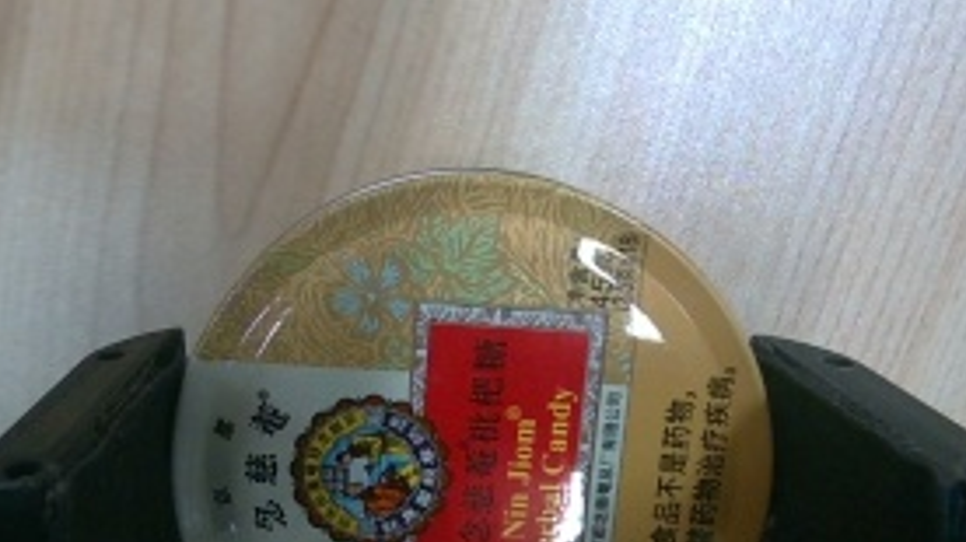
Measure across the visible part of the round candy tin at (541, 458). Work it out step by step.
Physical size ~ 6.7 cm
Endpoints: (176, 458), (768, 458)
Size in the image = 768 - 176 = 592 px
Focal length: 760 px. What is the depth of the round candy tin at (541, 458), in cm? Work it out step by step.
Distance from the camera = focal length * physical size / size in the image = 760 * 6.7 / 592 = 8.6 cm
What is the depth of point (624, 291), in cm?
8.0
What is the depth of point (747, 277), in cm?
10.7
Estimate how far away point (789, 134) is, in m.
0.103
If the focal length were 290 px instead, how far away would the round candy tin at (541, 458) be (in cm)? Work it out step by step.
Distance from the camera = focal length * physical size / size in the image = 290 * 6.7 / 592 = 3.3 cm
